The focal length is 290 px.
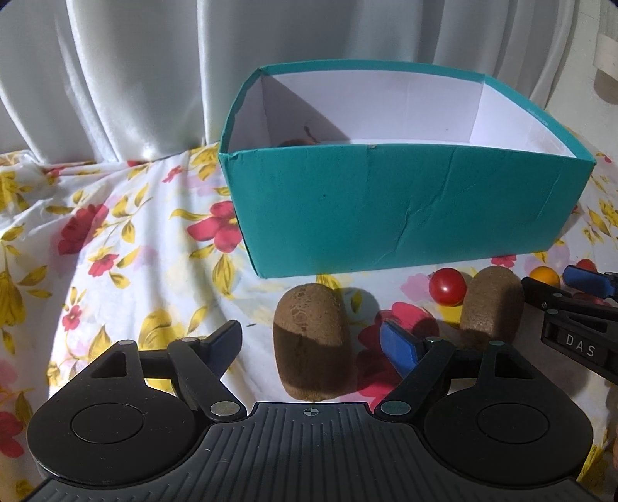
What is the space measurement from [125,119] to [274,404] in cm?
38.7

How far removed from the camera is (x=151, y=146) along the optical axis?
33.9cm

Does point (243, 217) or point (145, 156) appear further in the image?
point (145, 156)

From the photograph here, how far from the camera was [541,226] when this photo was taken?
188 millimetres

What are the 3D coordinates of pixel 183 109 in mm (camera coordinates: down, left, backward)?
(-192, 167, -321)

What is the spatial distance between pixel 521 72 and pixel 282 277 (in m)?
0.626

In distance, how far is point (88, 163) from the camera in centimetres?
32.7

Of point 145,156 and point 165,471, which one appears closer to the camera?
point 165,471

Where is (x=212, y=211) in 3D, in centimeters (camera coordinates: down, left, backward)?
(-4.4, 9.7, -27.7)

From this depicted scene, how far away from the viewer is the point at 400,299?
7.97 inches

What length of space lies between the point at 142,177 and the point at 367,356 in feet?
1.173

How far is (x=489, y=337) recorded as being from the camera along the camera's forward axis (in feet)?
0.483

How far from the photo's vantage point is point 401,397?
0.213 ft

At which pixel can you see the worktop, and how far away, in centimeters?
(116, 247), 25.6 centimeters

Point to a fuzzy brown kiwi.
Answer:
(313, 340)

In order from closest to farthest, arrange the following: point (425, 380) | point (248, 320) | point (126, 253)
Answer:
point (425, 380), point (248, 320), point (126, 253)

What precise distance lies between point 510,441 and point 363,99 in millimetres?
347

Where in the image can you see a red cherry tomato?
(447, 287)

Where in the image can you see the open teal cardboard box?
(386, 209)

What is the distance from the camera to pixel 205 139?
36.6 cm

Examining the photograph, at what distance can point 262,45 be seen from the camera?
0.937 ft
